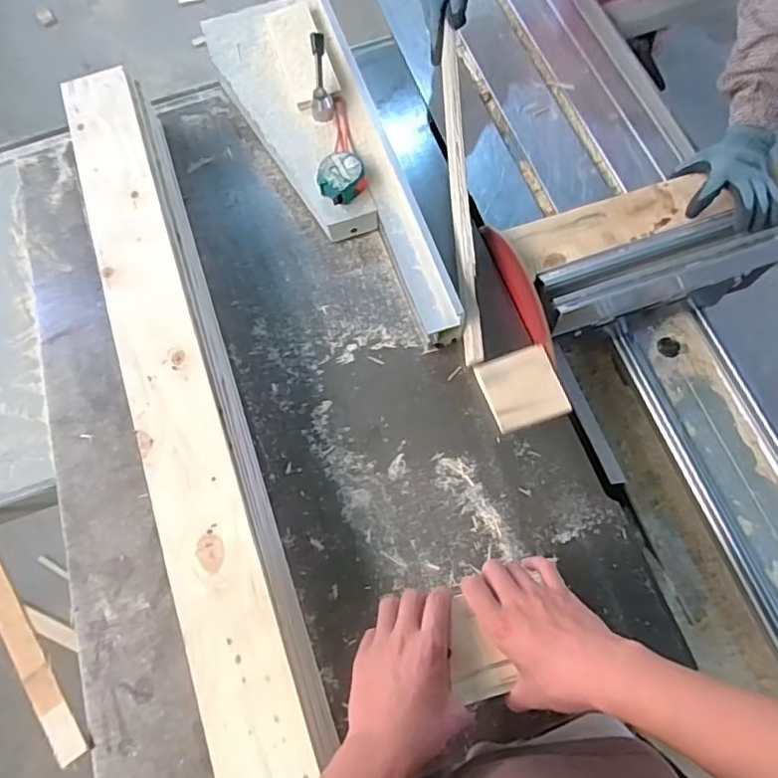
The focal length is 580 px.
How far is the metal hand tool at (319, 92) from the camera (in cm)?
80.2
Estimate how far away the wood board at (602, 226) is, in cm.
78.7
